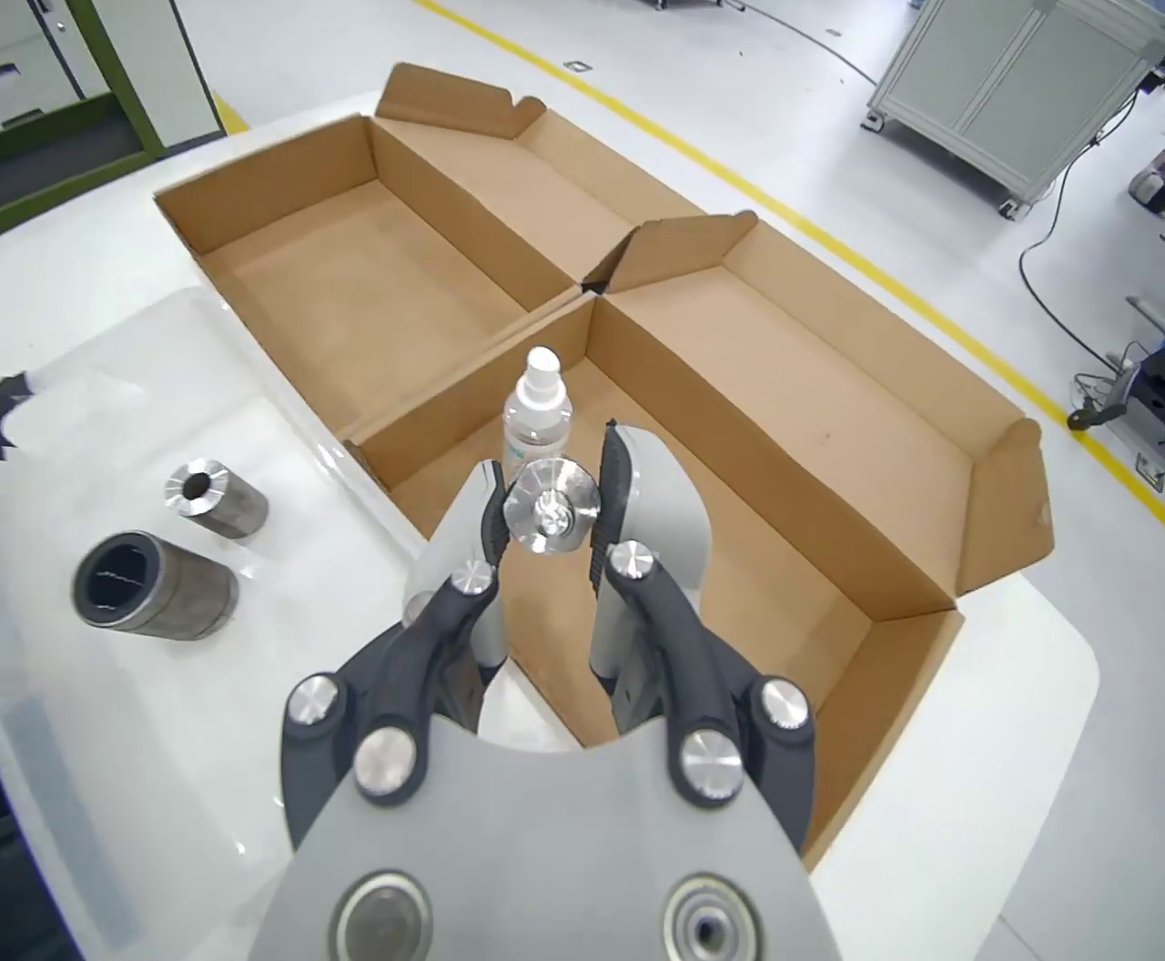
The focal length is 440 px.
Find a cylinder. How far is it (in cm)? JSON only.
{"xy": [214, 497], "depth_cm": 25.6}
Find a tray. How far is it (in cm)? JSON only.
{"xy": [136, 775], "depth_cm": 22.8}
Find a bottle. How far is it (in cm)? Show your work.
Location: (536, 410)
Opposite edges: (502, 413), (572, 413)
Apparent size = 572 - 502 = 70 px
Real size ~ 3.8 cm
Distance from the camera = focal length * real size / apparent size = 440 * 3.8 / 70 = 23.9 cm
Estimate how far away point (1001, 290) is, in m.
1.536
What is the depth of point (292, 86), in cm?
170.7
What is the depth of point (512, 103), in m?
0.512
